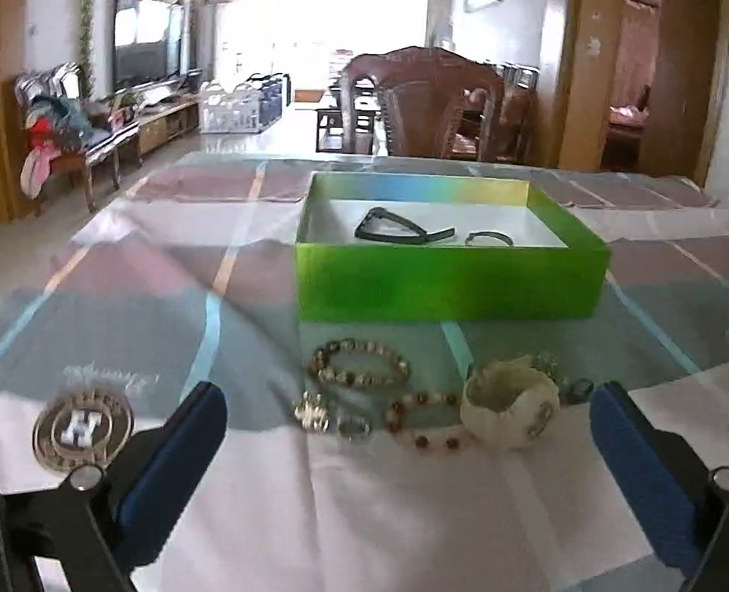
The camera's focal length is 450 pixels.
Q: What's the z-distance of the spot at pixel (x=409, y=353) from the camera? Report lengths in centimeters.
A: 34.8
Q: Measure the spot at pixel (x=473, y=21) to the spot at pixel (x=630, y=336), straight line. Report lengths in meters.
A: 4.741
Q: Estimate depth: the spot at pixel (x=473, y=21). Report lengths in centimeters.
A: 399.4
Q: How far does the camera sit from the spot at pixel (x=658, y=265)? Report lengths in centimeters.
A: 49.6
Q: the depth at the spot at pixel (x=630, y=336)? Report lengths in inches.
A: 14.4
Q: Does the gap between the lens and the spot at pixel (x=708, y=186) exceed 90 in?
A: No
